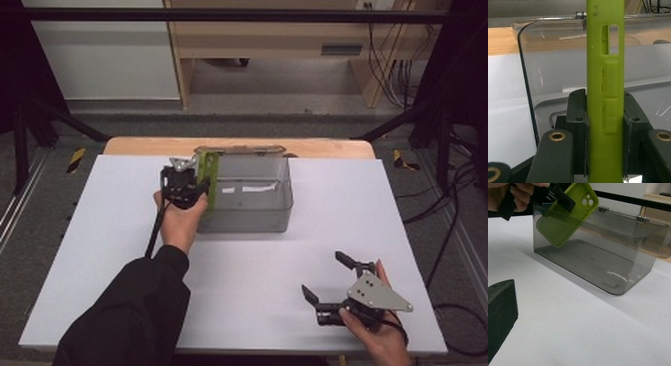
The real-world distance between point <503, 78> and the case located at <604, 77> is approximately 20 cm.
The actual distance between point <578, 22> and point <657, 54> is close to 19 cm.
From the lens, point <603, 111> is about 7 cm away.
